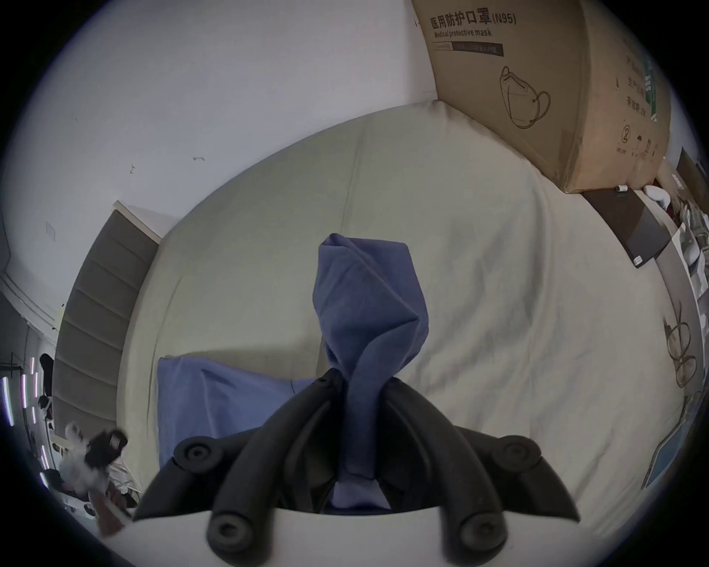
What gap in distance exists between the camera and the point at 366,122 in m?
0.51

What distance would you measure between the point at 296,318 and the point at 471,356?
19.9cm

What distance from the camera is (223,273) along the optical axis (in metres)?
0.36

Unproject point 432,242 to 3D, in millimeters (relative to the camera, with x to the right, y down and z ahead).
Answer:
(94, -49, 237)

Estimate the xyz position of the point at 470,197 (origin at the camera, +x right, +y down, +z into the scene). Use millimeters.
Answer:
(165, -123, 253)

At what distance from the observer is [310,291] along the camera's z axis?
0.859 feet

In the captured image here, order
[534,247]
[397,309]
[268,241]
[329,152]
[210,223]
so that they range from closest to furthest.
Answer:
1. [397,309]
2. [534,247]
3. [268,241]
4. [329,152]
5. [210,223]

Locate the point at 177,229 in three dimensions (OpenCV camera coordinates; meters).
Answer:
(-0.816, -0.253, 0.721)

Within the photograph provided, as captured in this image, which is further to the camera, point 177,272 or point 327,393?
point 177,272

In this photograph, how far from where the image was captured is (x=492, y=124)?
0.32 m

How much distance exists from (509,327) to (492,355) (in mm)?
33

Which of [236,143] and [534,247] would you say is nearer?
[534,247]

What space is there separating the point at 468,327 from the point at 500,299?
0.05 metres

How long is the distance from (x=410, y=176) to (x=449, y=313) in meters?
0.24

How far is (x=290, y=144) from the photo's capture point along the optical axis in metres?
0.63

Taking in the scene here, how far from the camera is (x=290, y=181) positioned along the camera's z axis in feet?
1.45

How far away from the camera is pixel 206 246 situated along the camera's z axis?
45.5 cm

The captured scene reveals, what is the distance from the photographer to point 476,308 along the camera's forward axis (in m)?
0.18

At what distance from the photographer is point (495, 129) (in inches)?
12.49

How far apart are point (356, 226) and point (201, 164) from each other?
799mm

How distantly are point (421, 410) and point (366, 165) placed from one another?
0.41 metres

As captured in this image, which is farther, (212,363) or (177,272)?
(177,272)

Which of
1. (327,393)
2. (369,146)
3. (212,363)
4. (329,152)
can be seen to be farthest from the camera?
(329,152)
